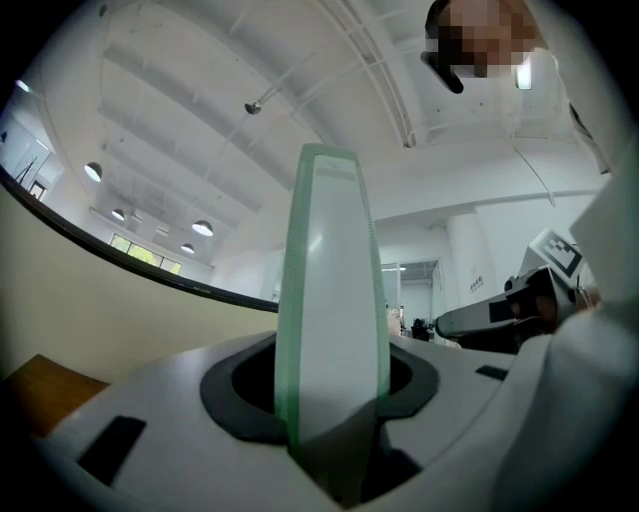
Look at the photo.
The surface at (285, 188) closer than 600 cm to the lens?
(A) No
(B) Yes
B
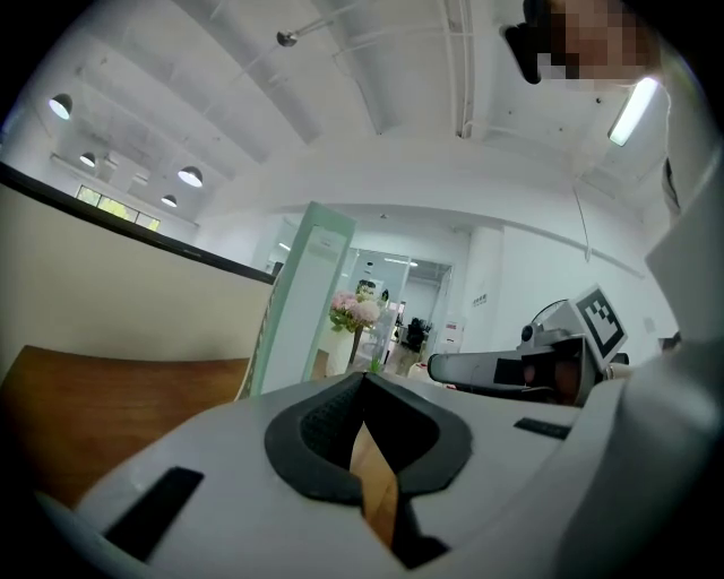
The folder at (303, 297) closer than 6 cm to the lens?
(A) No
(B) Yes
A
